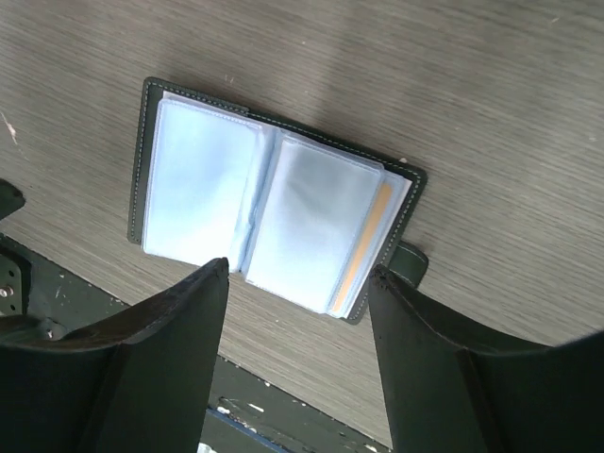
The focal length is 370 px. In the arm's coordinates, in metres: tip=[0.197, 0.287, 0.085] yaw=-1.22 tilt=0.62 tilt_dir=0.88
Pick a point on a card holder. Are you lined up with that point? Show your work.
Card holder: at (156, 89)
Going straight down, the gripper lands at: (335, 224)
Gap right in the picture ≈ -0.099 m
Gap up in the picture ≈ 0.069 m
Picture right, in the arm's axes = (cos(yaw), sin(yaw)) = (cos(-1.22), sin(-1.22)) = (0.344, -0.939)
Picture up, in the arm's axes = (-sin(yaw), cos(yaw)) = (0.939, 0.344)
Move = gap right × picture right + gap up × picture up = -0.099 × (0.344, -0.939) + 0.069 × (0.939, 0.344) = (0.031, 0.117) m
Target = tip + move = (0.197, 0.287) + (0.031, 0.117) = (0.228, 0.404) m
Length of the move = √(0.031² + 0.117²) = 0.121 m
Lined up (within 0.02 m)? 0.121 ≥ 0.02, so no
